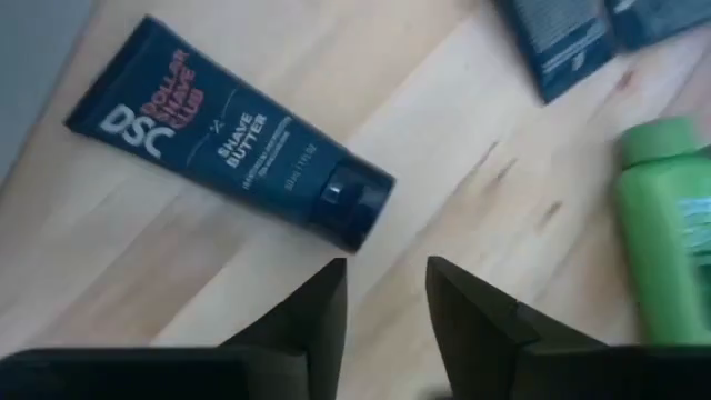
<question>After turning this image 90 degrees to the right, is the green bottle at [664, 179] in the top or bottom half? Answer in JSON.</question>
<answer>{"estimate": "bottom"}</answer>
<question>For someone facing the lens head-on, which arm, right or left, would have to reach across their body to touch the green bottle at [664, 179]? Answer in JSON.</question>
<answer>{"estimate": "right"}</answer>
